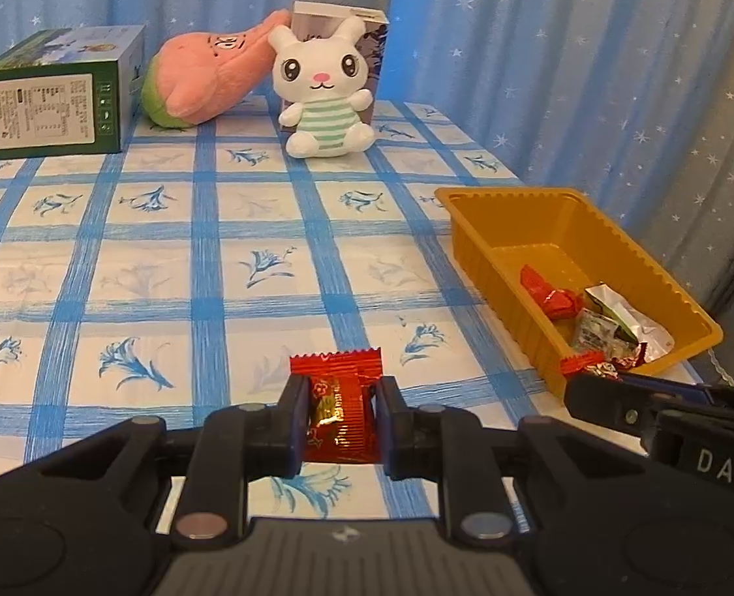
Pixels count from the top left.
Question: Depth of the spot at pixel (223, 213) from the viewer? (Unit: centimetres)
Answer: About 50.7 cm from the camera.

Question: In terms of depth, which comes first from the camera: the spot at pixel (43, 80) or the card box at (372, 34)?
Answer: Pretty sure it's the spot at pixel (43, 80).

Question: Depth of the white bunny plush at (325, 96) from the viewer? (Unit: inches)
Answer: Somewhere near 23.2 in.

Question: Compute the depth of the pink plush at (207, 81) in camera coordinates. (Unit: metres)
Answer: Roughly 0.595 m from the viewpoint.

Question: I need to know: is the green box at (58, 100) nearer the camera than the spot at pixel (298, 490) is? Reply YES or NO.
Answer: NO

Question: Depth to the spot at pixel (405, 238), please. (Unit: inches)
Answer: The depth is 21.1 in.

